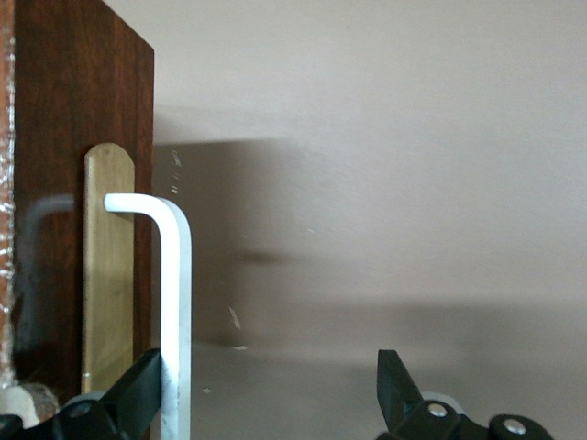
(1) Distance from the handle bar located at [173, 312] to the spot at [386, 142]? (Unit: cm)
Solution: 20.1 cm
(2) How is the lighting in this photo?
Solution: Dim, with soft shadows on the wall.
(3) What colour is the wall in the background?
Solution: The wall is a pale greyish beige.
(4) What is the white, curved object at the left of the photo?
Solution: It is a handle.
